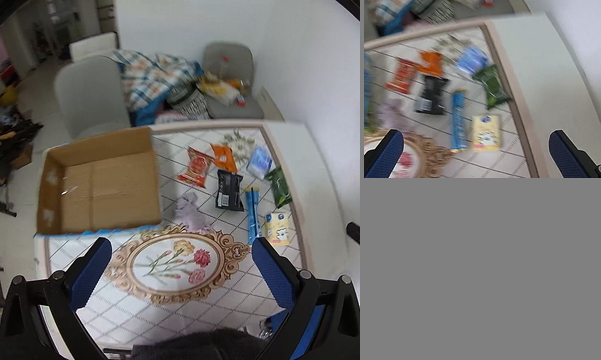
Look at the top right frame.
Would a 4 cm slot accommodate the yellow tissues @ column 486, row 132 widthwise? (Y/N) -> N
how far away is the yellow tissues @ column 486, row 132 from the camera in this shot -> It's about 412 mm away.
